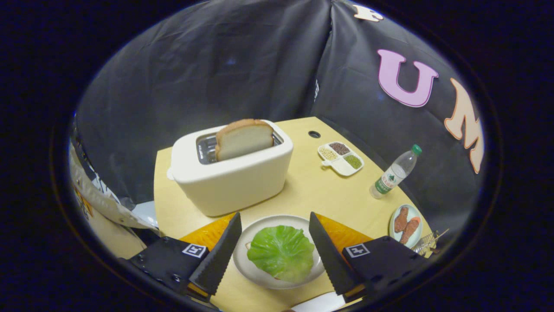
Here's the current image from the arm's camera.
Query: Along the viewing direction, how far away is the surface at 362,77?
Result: Maybe 45.0 cm.
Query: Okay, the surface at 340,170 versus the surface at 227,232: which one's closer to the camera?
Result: Looks like the surface at 227,232.
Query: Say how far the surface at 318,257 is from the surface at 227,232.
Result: My estimate is 23.5 cm.
